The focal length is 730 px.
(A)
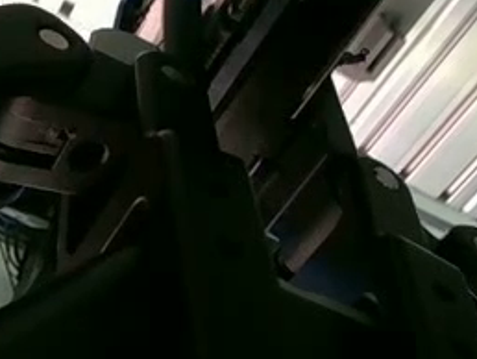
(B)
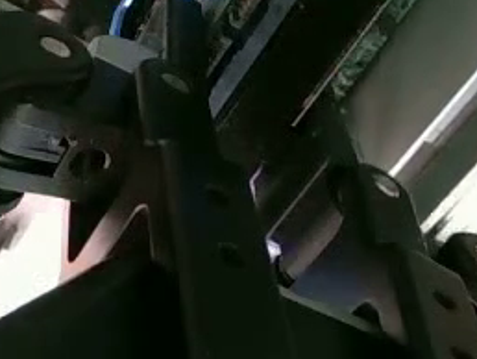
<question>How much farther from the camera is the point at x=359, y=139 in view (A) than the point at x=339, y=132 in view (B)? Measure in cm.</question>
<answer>40.2 centimetres.</answer>
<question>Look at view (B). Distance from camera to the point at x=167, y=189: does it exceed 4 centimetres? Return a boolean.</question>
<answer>True</answer>
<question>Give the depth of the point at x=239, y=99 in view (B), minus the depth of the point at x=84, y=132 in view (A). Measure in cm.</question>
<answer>3.2 centimetres.</answer>
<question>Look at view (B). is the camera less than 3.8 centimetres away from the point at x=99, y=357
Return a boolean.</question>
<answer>False</answer>
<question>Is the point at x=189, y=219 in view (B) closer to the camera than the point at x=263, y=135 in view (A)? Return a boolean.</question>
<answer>True</answer>
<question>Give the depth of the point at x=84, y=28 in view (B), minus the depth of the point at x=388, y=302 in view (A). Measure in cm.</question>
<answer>23.8 centimetres.</answer>
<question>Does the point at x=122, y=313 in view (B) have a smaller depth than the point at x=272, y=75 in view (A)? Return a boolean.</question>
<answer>True</answer>
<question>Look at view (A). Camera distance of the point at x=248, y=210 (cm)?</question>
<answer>9.3 centimetres.</answer>
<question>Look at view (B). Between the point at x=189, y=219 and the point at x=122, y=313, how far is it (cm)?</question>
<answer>1.4 centimetres.</answer>
